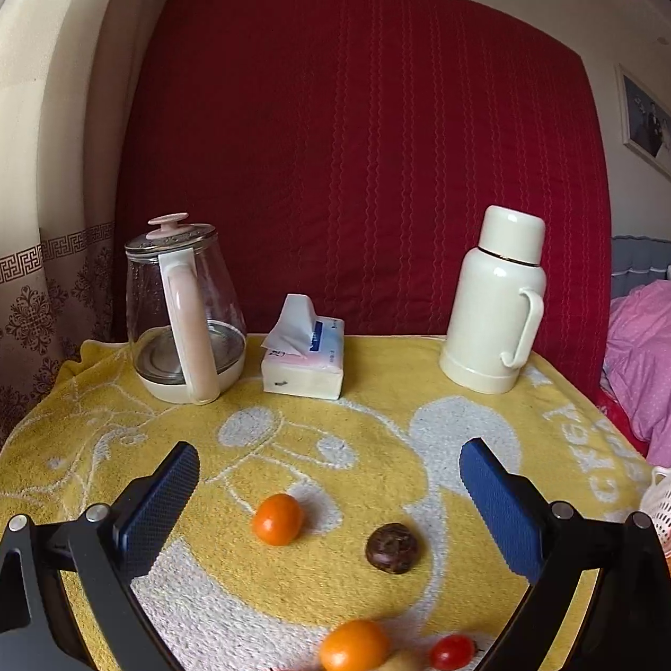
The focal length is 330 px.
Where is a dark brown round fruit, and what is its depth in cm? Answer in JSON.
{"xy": [392, 547], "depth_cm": 19.8}
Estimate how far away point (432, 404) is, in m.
0.382
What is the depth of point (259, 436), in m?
0.319
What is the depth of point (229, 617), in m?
0.159
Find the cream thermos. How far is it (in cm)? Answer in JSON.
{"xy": [500, 302], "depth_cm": 35.8}
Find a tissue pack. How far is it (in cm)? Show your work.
Position in the image: (303, 358)
Endpoints: (263, 341), (343, 350)
Apparent size = sqrt((343 - 263)**2 + (350 - 341)**2) = 81 px
True size ~ 9.6 cm
Depth = focal length * true size / apparent size = 330 * 9.6 / 81 = 39.1 cm
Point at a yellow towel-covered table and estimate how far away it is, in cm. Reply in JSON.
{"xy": [386, 382], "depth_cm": 42.3}
